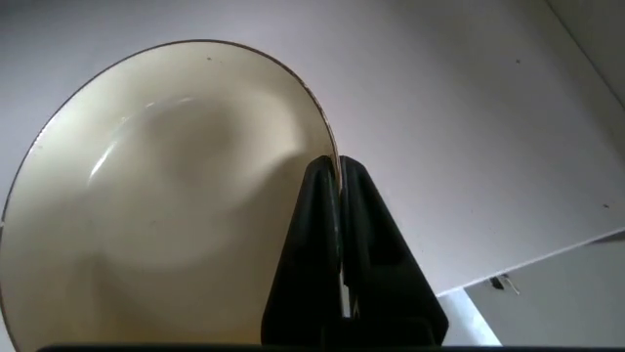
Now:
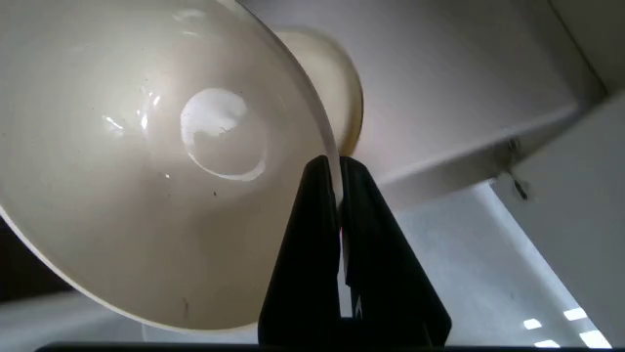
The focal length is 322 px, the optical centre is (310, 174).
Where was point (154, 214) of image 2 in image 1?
out of view
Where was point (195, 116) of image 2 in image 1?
out of view
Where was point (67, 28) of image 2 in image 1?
out of view
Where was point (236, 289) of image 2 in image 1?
out of view
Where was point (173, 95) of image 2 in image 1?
out of view
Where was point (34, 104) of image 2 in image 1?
out of view
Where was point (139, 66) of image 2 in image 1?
out of view
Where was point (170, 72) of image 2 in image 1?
out of view
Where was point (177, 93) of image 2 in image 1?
out of view
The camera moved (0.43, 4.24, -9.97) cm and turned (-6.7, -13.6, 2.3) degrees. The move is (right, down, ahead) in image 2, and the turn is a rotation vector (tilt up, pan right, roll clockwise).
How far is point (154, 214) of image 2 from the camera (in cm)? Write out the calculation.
In image 1: out of view, so can't triangulate
Depth by eye ≈ 17.9 cm
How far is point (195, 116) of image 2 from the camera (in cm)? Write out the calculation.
In image 1: out of view, so can't triangulate
Depth by eye ≈ 17.9 cm
